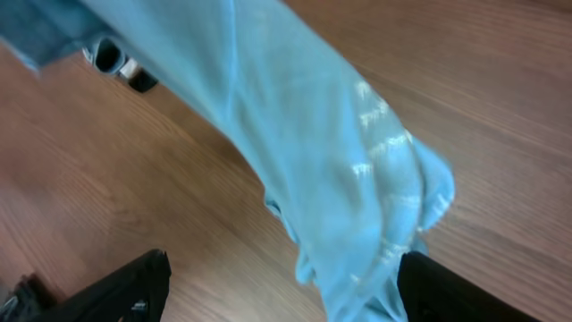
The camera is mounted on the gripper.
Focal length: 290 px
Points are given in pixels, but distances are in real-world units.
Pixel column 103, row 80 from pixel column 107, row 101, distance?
Somewhere around 4.5 centimeters.
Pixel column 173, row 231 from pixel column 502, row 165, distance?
Somewhere around 44.8 centimeters.
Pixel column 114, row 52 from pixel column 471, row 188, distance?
Somewhere around 50.6 centimeters.
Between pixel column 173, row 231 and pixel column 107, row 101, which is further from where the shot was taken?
Pixel column 107, row 101 lies farther out.
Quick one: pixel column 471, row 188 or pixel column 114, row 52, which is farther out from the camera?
It's pixel column 114, row 52.
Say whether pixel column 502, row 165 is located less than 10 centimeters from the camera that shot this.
No
